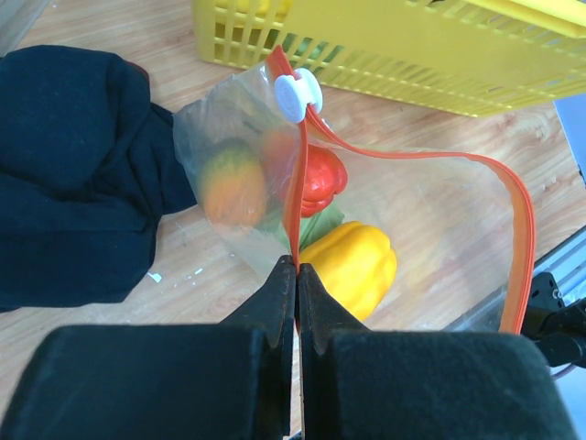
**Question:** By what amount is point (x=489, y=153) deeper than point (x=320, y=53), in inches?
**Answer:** Something like 6.6 inches.

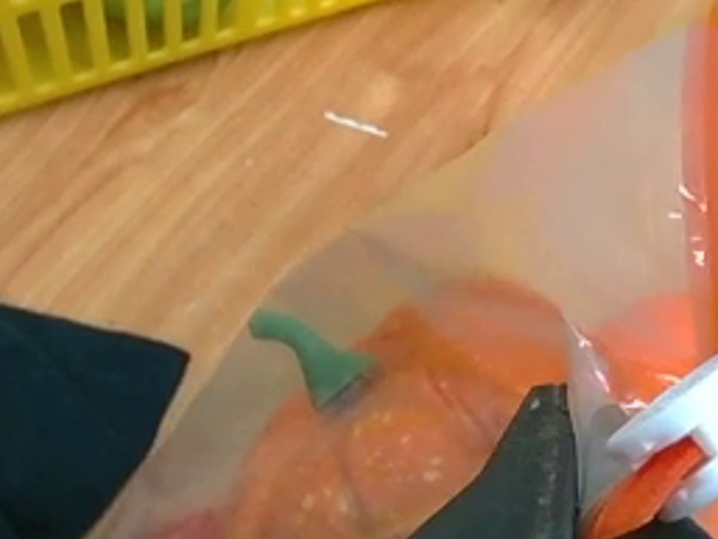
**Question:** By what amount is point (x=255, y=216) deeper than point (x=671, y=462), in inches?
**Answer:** Something like 13.1 inches.

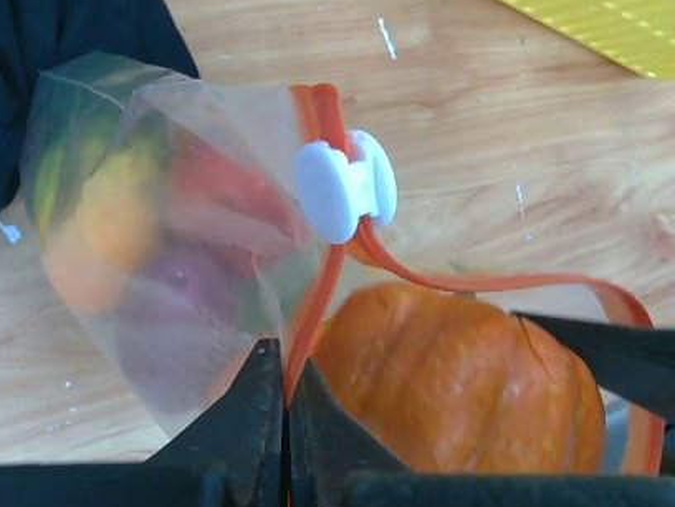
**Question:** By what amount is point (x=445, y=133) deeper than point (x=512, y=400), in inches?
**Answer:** Something like 11.5 inches.

